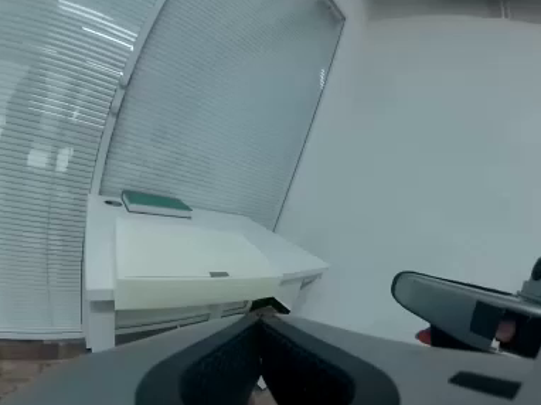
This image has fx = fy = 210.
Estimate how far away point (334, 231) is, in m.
1.216
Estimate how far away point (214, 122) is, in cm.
96.9
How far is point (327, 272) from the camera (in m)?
1.213
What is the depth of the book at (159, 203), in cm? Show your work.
Physical size ≈ 26.4 cm
Edge pixels: (121, 200), (189, 207)
Size in pixels = √((189 - 121)² + (207 - 200)²) = 68 px
Depth = focal length · physical size / size in pixels = 210 · 26.4 / 68 = 81.5 cm
